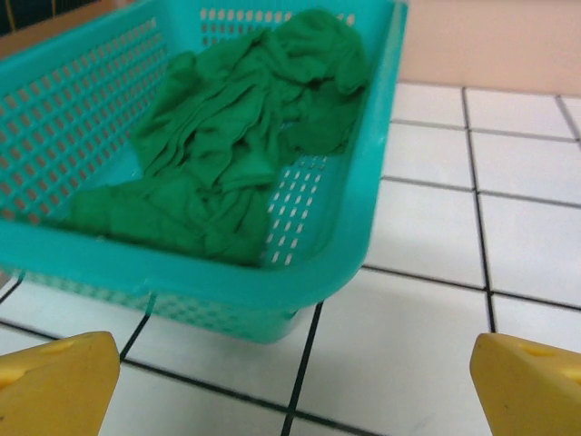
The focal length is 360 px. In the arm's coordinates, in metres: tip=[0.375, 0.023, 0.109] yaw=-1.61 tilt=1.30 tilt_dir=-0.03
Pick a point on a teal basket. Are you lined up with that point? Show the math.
Teal basket: pixel (365, 235)
Where the gripper would land if lowered straight down: below the picture
Offset right in the picture ≈ 0.024 m
Offset up in the picture ≈ 0.038 m
Picture right, in the arm's axes = (cos(yaw), sin(yaw)) = (cos(-1.61), sin(-1.61)) = (-0.039, -0.999)
Picture up, in the arm's axes = (-sin(yaw), cos(yaw)) = (0.999, -0.039)
Move = offset right × picture right + offset up × picture up = 0.024 × (-0.039, -0.999) + 0.038 × (0.999, -0.039) = (0.037, -0.025) m
Target = tip + move = (0.375, 0.023) + (0.037, -0.025) = (0.412, -0.002) m
Length of the move = √(0.037² + (-0.025)²) = 0.045 m
Lined up (within 0.02 m)? 0.045 ≥ 0.02, so no
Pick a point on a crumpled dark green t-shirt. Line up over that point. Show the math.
Crumpled dark green t-shirt: pixel (237, 136)
Where the gripper would land if lowered straight down: below the picture
Offset right in the picture ≈ -0.040 m
Offset up in the picture ≈ 0.185 m
Picture right, in the arm's axes = (cos(yaw), sin(yaw)) = (cos(-1.61), sin(-1.61)) = (-0.039, -0.999)
Picture up, in the arm's axes = (-sin(yaw), cos(yaw)) = (0.999, -0.039)
Move = offset right × picture right + offset up × picture up = -0.040 × (-0.039, -0.999) + 0.185 × (0.999, -0.039) = (0.186, 0.033) m
Target = tip + move = (0.375, 0.023) + (0.186, 0.033) = (0.561, 0.056) m
Length of the move = √(0.186² + 0.033²) = 0.189 m
Lined up already (within 0.02 m)? 0.189 ≥ 0.02, so no
